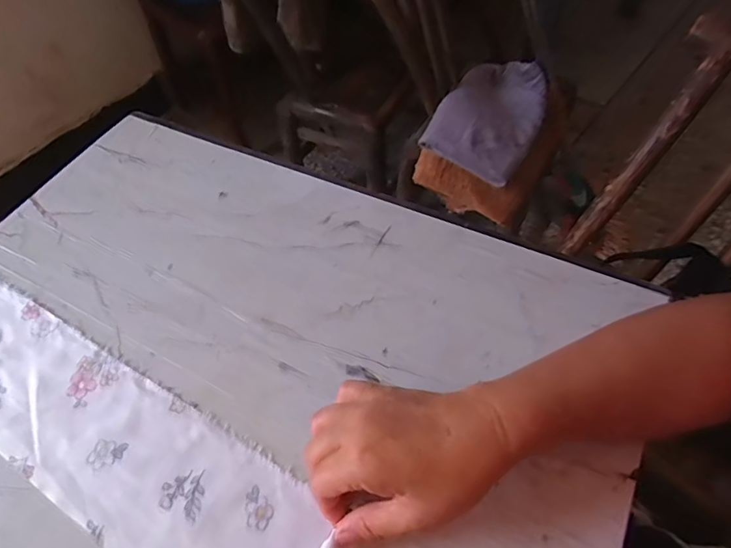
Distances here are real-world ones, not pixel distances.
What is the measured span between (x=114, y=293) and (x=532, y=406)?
366 millimetres

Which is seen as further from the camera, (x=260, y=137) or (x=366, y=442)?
(x=260, y=137)

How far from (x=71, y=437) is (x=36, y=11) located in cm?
135.3

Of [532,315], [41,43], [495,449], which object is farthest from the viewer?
[41,43]

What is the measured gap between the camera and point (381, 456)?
28.4 centimetres

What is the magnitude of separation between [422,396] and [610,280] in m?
0.221

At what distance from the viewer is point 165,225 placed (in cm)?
48.5

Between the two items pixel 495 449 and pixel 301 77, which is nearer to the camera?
pixel 495 449

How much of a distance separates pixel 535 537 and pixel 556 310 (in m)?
0.174

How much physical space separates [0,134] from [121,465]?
132.1 centimetres

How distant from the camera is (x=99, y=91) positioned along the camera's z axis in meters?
1.409

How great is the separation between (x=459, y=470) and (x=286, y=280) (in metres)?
0.230

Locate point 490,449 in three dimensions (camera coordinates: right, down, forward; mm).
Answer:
(70, 99, 283)

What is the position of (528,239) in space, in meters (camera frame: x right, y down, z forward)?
(0.386, -0.081, 1.194)

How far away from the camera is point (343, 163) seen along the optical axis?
134.8 centimetres

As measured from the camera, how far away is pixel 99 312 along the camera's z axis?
0.431 meters

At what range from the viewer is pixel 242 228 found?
479mm

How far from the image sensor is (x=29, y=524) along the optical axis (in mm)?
330

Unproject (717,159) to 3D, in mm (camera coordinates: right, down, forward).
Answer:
(919, -300, 1348)

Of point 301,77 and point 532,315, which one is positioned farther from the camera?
point 301,77

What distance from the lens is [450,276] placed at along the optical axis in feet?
1.451

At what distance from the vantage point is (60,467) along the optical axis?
0.350 metres

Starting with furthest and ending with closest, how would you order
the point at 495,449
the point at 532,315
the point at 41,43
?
1. the point at 41,43
2. the point at 532,315
3. the point at 495,449
